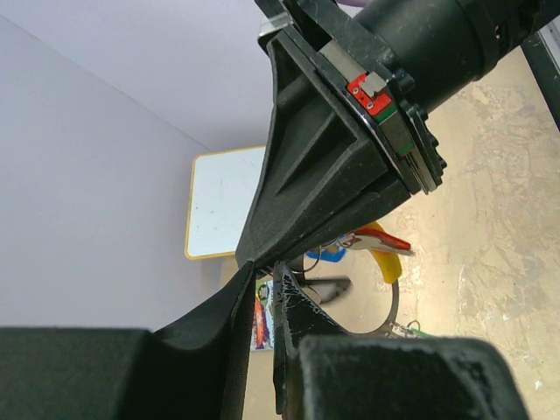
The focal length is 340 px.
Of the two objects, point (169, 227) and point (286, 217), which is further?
point (169, 227)

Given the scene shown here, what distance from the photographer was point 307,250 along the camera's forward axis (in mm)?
155

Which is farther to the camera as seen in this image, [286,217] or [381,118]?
[286,217]

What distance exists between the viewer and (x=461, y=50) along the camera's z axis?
133mm

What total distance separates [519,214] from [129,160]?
0.73 meters

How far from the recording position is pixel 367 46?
0.400 feet

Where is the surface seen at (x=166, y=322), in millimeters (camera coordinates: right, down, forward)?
(-245, 228, 706)

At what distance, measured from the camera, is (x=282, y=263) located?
14.0 cm

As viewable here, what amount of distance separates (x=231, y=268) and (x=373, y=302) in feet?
1.27

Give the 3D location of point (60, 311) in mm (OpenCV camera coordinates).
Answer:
(-378, 167, 569)

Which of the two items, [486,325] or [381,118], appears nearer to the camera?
[381,118]

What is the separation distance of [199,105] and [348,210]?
75.3 centimetres

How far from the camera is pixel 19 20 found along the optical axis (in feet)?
2.12

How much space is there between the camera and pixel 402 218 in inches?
22.59

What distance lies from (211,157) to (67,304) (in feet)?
1.48

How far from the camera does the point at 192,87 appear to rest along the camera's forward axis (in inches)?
30.10

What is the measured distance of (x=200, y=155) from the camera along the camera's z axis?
0.88 m
